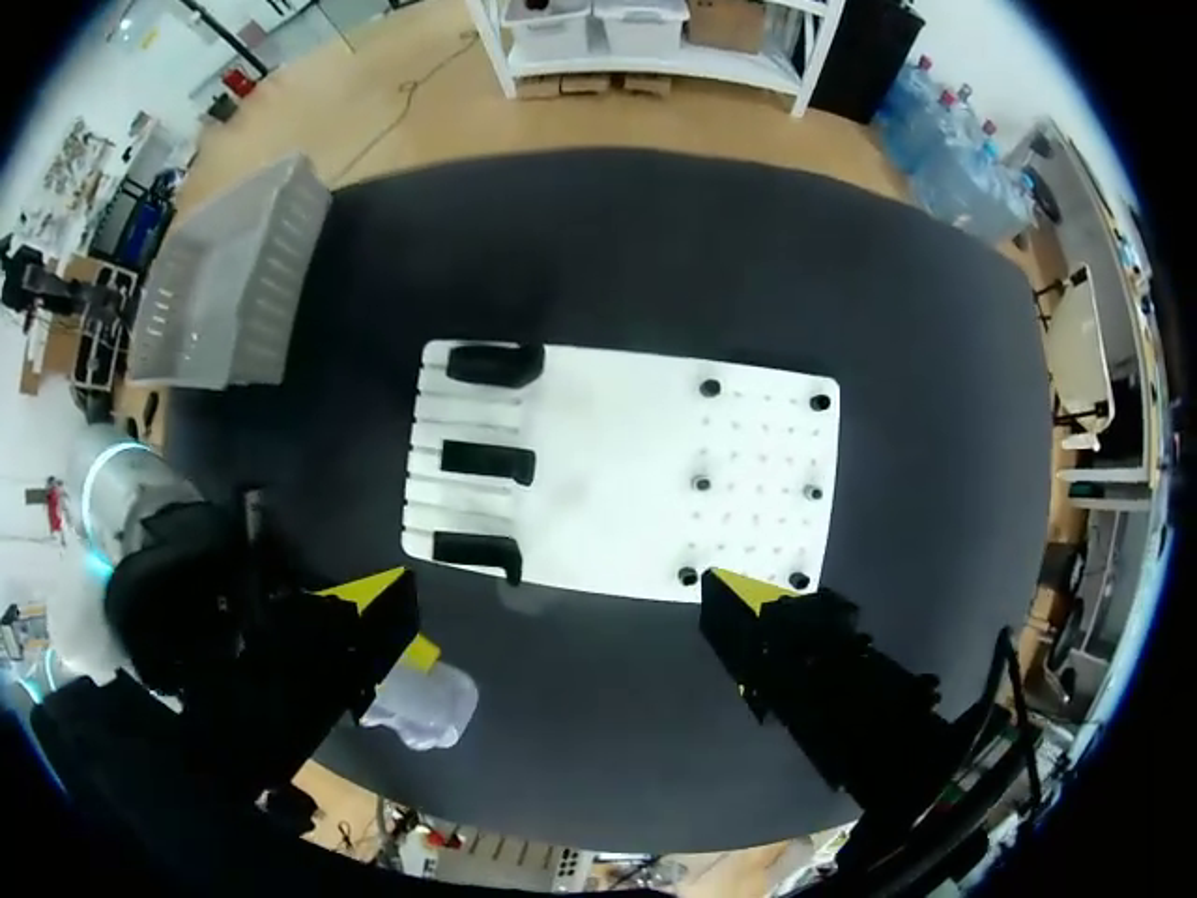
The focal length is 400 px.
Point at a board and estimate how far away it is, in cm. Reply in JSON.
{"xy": [618, 477], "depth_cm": 24.6}
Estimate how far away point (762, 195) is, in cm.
24.9
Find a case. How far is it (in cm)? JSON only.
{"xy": [425, 704], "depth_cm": 10.2}
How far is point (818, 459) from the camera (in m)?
0.229
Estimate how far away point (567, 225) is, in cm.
26.9
